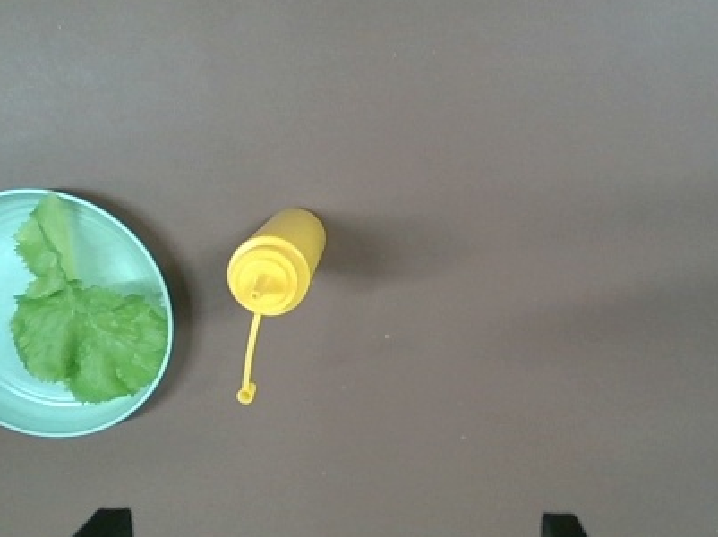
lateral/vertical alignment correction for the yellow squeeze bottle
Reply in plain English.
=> About 2.1 in to the left and 1.5 in up.
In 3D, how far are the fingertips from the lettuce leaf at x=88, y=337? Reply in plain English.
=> 17.3 in from the fingertips.
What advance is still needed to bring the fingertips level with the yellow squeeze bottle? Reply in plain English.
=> Approx. 9.3 in.
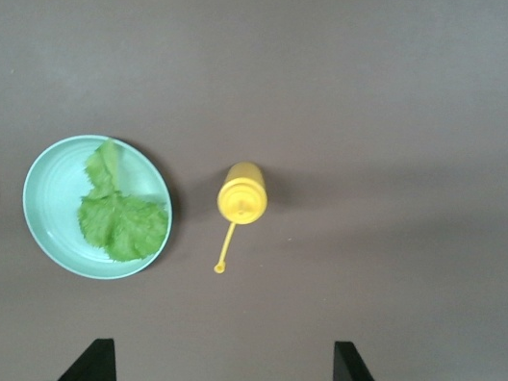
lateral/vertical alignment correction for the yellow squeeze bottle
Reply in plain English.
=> About 0.1 in to the right and 2.1 in up.
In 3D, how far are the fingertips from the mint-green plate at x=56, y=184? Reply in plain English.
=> 17.3 in from the fingertips.
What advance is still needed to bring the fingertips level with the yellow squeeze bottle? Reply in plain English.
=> Approx. 8.0 in.
